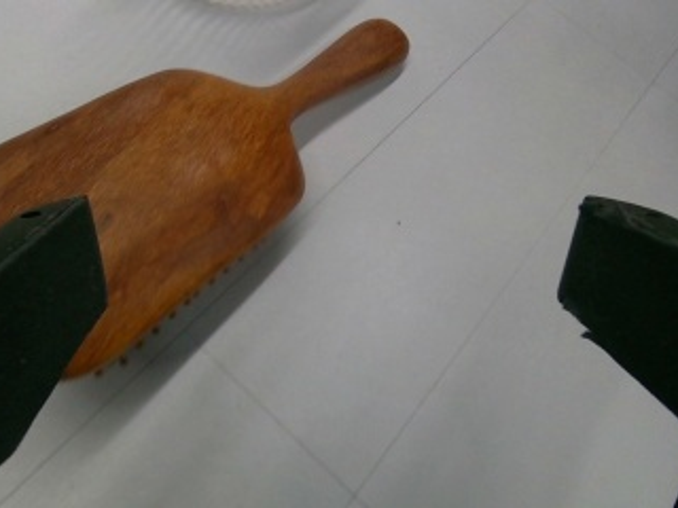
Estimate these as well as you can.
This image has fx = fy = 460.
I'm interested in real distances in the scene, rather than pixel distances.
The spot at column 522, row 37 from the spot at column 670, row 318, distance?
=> 26.6 cm
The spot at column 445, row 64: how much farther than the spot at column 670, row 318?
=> 19.3 cm
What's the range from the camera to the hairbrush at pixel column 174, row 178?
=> 15.4 cm
